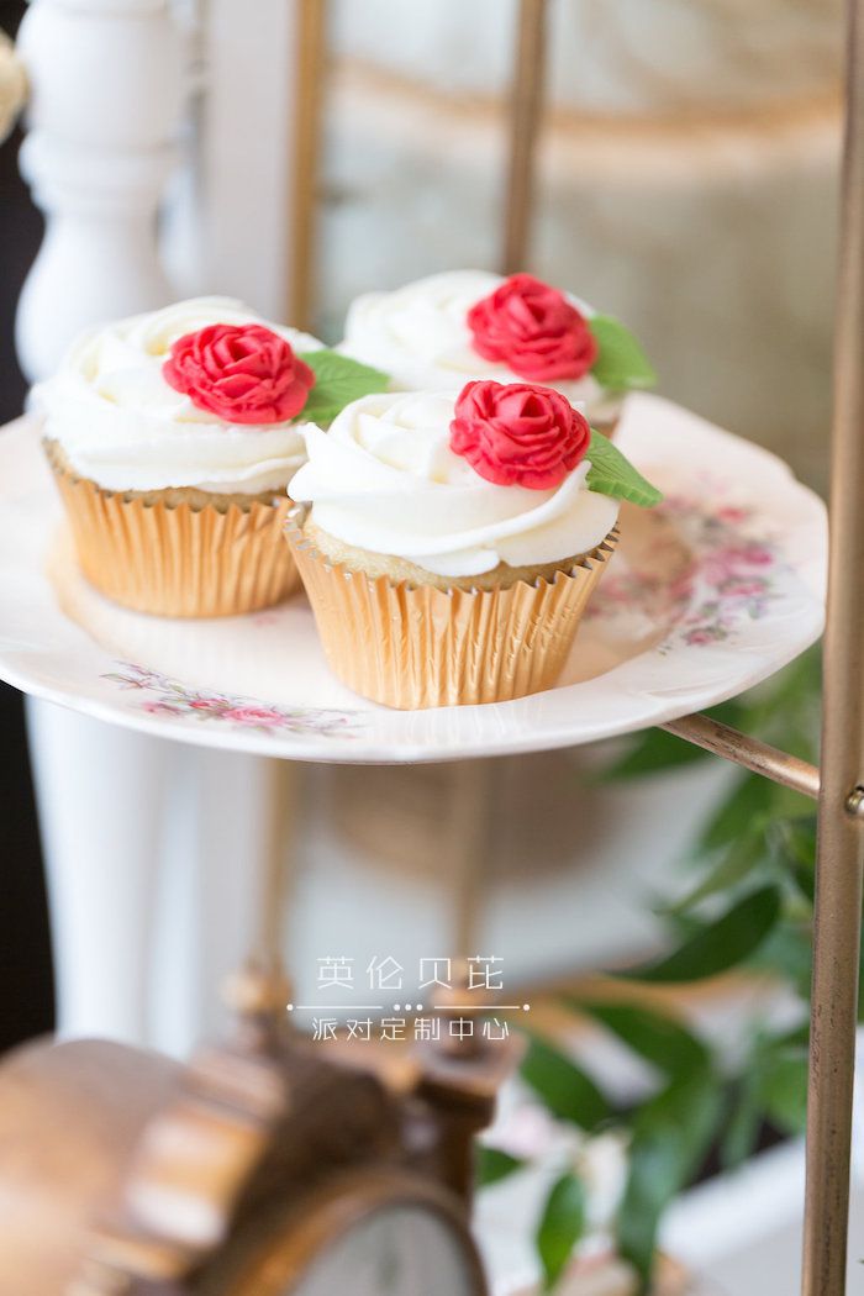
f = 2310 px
[request] How far into the scene is point column 43, row 1070, counting from the camera (inches)? Roughly is fine.
[reply] 19 inches.
[request] Estimate the camera's range to the cupcake cake base at column 178, row 547. Give it in inches. Roughly is fine.
[reply] 21 inches.
[request] Between the pleated cupcake wrapper at column 444, row 630 and the cupcake cake base at column 178, row 547, how far is it (inches)? Roughly is fine.
[reply] 3 inches.
